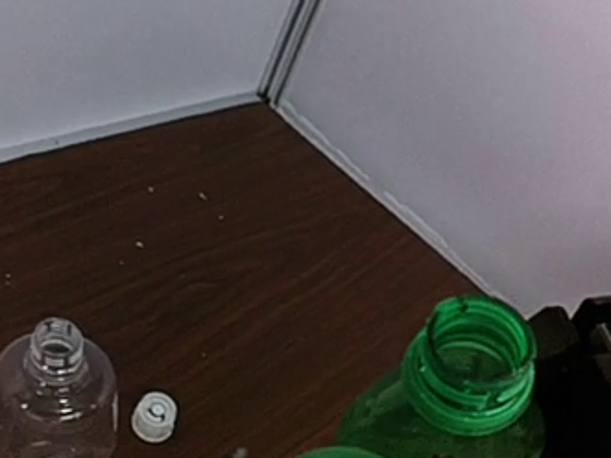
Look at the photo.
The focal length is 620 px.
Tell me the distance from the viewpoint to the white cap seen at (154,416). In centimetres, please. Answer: about 44.9 centimetres
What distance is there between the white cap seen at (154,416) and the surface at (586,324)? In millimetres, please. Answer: about 335 millimetres
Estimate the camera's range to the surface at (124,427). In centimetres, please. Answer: about 45.4 centimetres
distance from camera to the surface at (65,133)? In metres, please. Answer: about 0.688 metres
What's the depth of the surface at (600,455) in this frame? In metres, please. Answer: about 0.188 metres
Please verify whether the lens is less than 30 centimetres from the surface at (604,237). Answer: no
